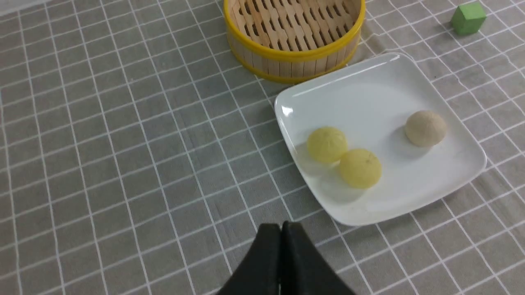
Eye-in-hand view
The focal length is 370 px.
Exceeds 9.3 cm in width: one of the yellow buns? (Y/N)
N
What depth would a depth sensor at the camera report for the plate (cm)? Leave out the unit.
55.7
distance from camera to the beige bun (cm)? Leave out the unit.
48.4
